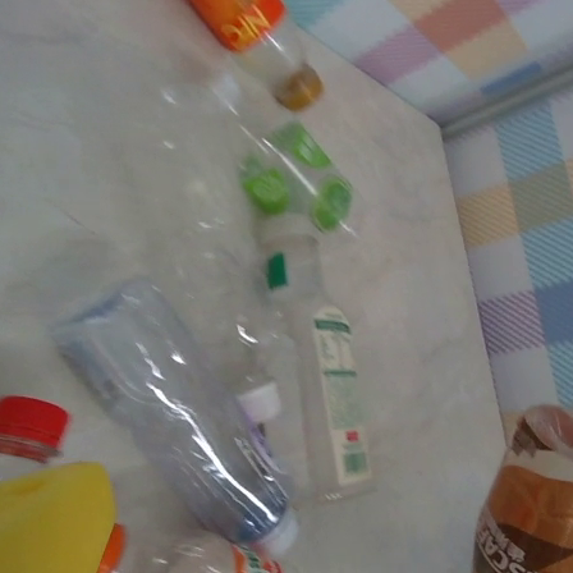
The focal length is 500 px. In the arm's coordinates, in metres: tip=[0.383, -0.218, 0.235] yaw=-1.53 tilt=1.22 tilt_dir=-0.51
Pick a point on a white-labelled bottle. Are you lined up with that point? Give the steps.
White-labelled bottle: pixel (319, 328)
Where the gripper would land if lowered straight down: left of the image
Gap right in the image ≈ 0.157 m
Gap up in the image ≈ 0.127 m
Image right, in the arm's axes = (cos(yaw), sin(yaw)) = (cos(-1.53), sin(-1.53)) = (0.041, -0.999)
Image up, in the arm's axes = (-sin(yaw), cos(yaw)) = (0.999, 0.041)
Move = gap right × image right + gap up × image up = 0.157 × (0.041, -0.999) + 0.127 × (0.999, 0.041) = (0.133, -0.152) m
New position = tip + move = (0.383, -0.218) + (0.133, -0.152) = (0.516, -0.370) m
Distance to move = √(0.133² + (-0.152)²) = 0.202 m
Lined up (within 0.02 m)? 0.202 ≥ 0.02, so no
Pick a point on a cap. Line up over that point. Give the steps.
Cap: pixel (28, 418)
Where the gripper would land if lowered straight down: left of the image
Gap right in the image ≈ 0.007 m
Gap up in the image ≈ 0.039 m
Image right, in the arm's axes = (cos(yaw), sin(yaw)) = (cos(-1.53), sin(-1.53)) = (0.041, -0.999)
Image up, in the arm's axes = (-sin(yaw), cos(yaw)) = (0.999, 0.041)
Move = gap right × image right + gap up × image up = 0.007 × (0.041, -0.999) + 0.039 × (0.999, 0.041) = (0.039, -0.005) m
New position = tip + move = (0.383, -0.218) + (0.039, -0.005) = (0.422, -0.223) m
Distance to move = √(0.039² + (-0.005)²) = 0.039 m
Already lined up (within 0.02 m)? 0.039 ≥ 0.02, so no
